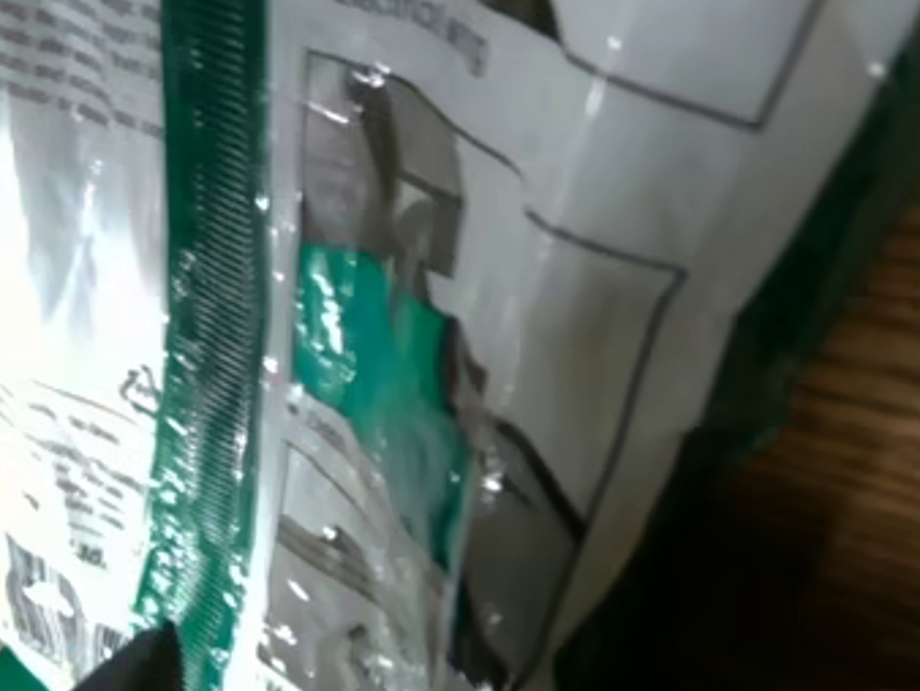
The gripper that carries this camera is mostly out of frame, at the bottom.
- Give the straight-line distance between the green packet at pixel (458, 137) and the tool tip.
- approximately 58 mm
